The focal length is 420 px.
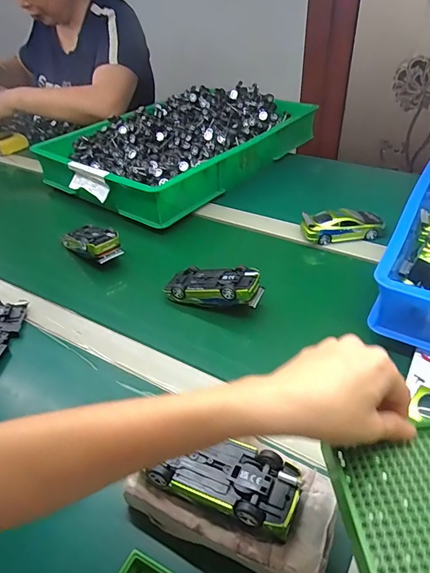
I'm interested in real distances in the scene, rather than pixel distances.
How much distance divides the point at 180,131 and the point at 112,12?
0.411m

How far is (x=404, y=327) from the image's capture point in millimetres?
471

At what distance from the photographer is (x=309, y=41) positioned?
1517mm

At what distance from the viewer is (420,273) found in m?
0.471

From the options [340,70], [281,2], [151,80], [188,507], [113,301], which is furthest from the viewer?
[340,70]

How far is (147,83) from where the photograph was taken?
121.0cm

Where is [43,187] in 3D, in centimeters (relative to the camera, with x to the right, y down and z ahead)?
(-35.9, -20.8, 87.3)

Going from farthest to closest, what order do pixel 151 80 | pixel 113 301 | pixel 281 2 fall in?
pixel 281 2 → pixel 151 80 → pixel 113 301

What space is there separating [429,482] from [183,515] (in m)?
0.177

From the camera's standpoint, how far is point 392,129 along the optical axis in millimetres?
1588

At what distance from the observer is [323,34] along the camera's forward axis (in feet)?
4.871

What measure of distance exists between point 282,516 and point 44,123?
109.6cm

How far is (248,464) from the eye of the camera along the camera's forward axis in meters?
0.326

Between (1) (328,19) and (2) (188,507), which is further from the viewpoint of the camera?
(1) (328,19)

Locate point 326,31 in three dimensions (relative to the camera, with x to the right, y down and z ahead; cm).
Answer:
(39.5, -90.2, 147.2)

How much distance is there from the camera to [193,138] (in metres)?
0.883

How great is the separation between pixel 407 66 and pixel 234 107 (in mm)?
902

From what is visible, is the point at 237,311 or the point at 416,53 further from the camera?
the point at 416,53

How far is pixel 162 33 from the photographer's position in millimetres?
1208

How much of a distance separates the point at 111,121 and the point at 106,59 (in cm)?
26.3

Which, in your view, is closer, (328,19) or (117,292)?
(117,292)

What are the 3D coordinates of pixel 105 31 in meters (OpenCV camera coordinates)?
(-0.272, -0.633, 1.036)

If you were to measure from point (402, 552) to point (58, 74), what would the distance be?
4.134 feet
